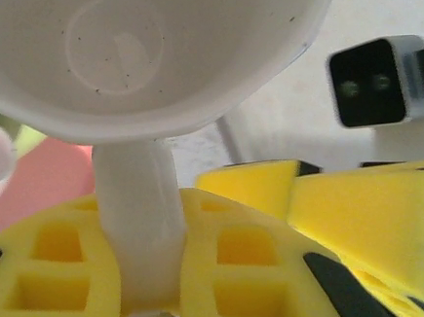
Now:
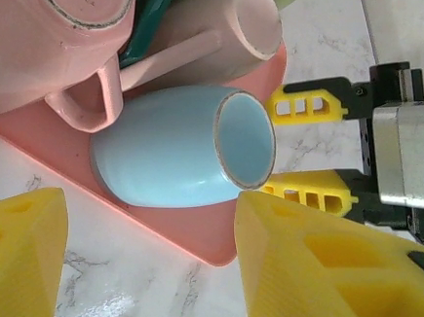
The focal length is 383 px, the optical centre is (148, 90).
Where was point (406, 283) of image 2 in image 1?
on the gripper
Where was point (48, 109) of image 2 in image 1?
out of view
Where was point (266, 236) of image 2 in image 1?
on the gripper
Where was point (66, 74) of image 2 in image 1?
out of view
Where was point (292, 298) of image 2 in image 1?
on the gripper
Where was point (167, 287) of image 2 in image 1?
out of view
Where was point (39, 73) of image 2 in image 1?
out of view
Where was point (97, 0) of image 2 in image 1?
out of view
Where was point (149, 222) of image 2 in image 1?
out of view
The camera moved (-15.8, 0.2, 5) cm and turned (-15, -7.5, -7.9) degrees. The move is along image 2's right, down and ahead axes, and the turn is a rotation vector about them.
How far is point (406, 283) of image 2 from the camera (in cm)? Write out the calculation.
Match in image 1: it moves with the camera, so can't triangulate
Estimated depth ≈ 5.6 cm
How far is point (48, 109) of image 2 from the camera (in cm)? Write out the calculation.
Match in image 1: out of view, so can't triangulate
Estimated depth ≈ 25.2 cm
